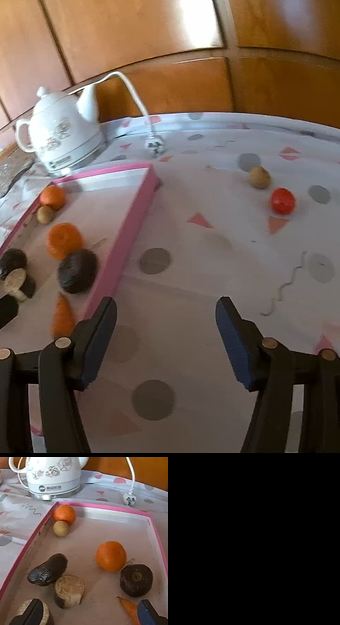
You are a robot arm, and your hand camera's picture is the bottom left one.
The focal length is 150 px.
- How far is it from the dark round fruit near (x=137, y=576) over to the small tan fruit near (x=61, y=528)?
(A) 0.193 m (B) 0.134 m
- B
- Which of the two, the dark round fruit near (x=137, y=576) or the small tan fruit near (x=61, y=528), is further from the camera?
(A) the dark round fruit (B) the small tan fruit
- B
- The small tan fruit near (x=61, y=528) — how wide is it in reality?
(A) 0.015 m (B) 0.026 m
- B
